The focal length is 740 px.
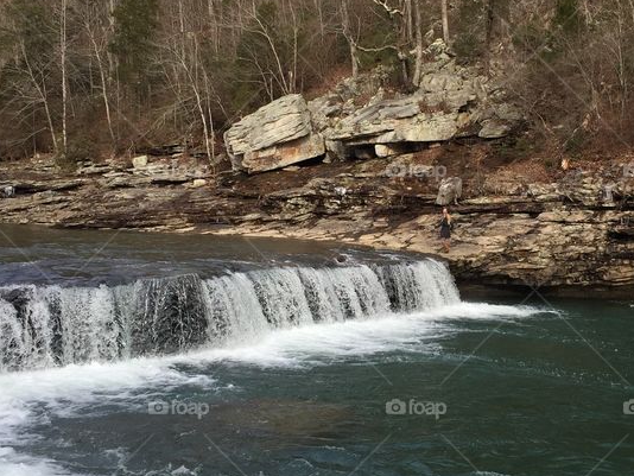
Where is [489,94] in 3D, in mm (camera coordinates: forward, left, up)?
(25895, -6184, 5140)

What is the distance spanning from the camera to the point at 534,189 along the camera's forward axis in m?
21.1

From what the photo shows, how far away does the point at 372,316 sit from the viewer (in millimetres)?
17989

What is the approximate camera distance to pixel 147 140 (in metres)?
34.6

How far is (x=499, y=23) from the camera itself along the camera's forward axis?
28640mm

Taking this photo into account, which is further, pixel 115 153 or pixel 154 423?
pixel 115 153

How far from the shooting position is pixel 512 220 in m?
21.1

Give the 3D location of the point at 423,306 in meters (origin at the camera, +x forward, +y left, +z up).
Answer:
(19.02, -2.78, -1.80)

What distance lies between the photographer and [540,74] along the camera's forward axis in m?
25.3

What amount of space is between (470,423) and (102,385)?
20.1 ft

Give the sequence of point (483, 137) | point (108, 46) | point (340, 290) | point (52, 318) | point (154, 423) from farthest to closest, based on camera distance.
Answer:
point (108, 46) → point (483, 137) → point (340, 290) → point (52, 318) → point (154, 423)

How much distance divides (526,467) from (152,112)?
31164mm

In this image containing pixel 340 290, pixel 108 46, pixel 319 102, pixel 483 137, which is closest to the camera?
pixel 340 290

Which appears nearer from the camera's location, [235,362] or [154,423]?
[154,423]

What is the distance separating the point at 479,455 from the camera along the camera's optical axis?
9.29 m

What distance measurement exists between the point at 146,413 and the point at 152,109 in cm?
2809

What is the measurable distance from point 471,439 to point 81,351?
7611mm

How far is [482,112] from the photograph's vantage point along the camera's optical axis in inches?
999

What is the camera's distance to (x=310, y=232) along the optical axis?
986 inches

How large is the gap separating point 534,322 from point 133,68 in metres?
25.8

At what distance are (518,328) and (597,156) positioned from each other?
7.87 m

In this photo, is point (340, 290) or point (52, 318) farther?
point (340, 290)

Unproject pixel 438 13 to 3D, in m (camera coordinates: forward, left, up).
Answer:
(32.81, -5.49, 10.09)
